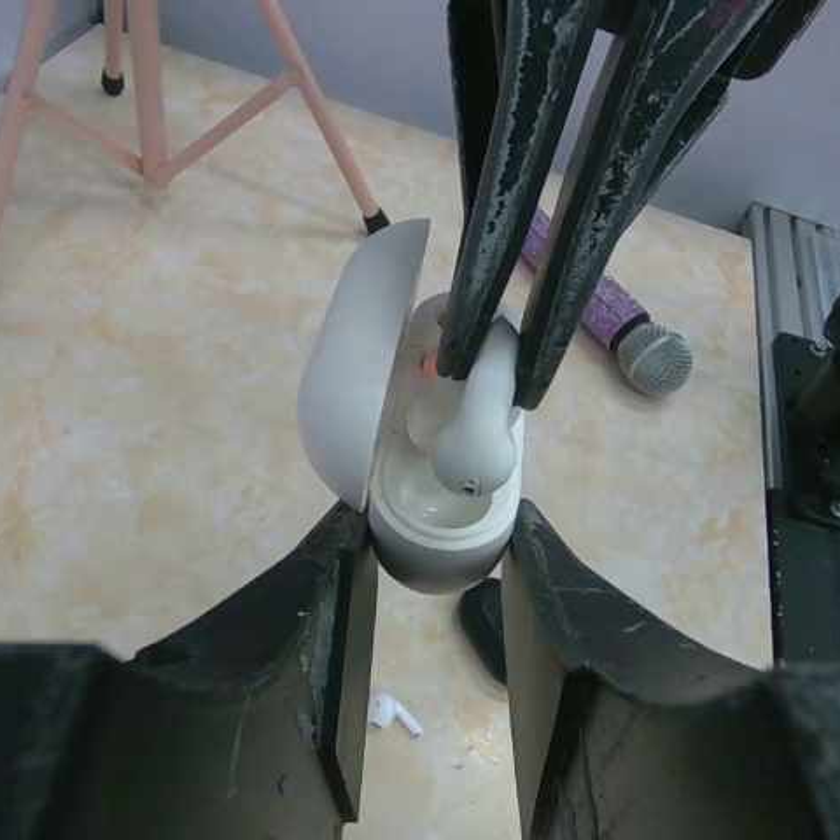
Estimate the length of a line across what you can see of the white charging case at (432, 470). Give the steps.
Physical size: about 5.4 cm
Edge pixels: (339, 282), (485, 575)
Size in pixels = sqrt((485 - 339)^2 + (575 - 282)^2) = 327 px
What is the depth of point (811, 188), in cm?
78.7
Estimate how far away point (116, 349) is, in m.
0.512
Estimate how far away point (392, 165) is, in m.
0.719
